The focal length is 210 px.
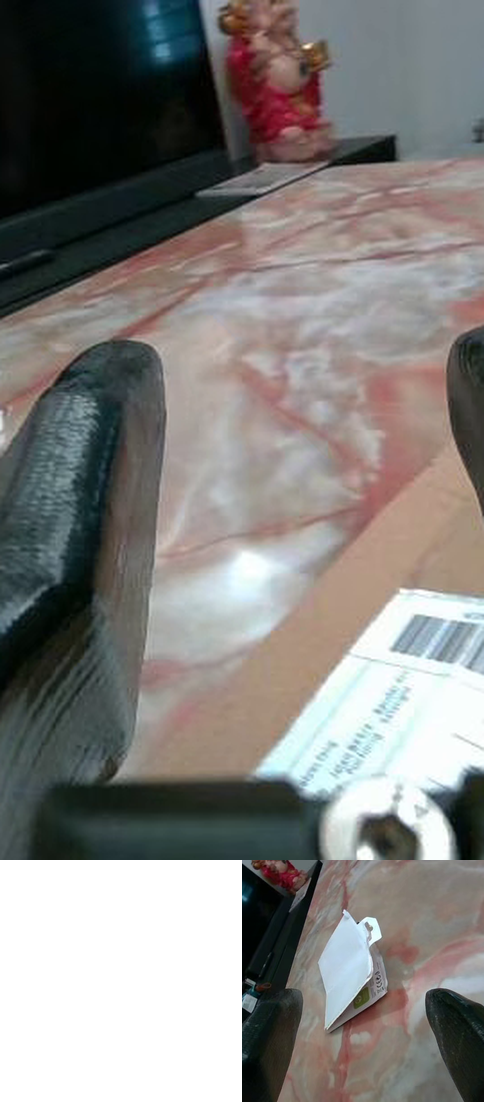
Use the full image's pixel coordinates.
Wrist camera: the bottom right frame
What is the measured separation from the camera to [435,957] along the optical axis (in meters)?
0.18

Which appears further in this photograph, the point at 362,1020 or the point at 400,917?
the point at 400,917

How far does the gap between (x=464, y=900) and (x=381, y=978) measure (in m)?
0.10

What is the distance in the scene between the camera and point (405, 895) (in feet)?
0.83

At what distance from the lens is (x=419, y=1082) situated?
0.14 m

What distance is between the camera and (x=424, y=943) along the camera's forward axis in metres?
0.19

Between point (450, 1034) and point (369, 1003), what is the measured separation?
4.83 inches

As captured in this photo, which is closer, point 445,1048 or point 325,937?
point 445,1048

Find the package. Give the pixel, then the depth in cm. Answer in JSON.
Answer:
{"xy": [353, 974], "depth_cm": 20.6}

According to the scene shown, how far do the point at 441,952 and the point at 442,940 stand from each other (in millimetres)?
12

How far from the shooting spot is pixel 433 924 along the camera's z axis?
0.20 meters

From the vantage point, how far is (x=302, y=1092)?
208 millimetres

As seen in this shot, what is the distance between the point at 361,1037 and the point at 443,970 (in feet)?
0.30

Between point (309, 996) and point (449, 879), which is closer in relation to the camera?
point (449, 879)

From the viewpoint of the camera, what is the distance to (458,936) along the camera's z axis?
0.17m

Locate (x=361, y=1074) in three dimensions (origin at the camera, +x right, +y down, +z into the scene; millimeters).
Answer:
(-1, 77, 169)

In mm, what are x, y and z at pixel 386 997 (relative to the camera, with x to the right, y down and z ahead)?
(21, 15, 192)

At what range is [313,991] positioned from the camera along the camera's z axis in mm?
301
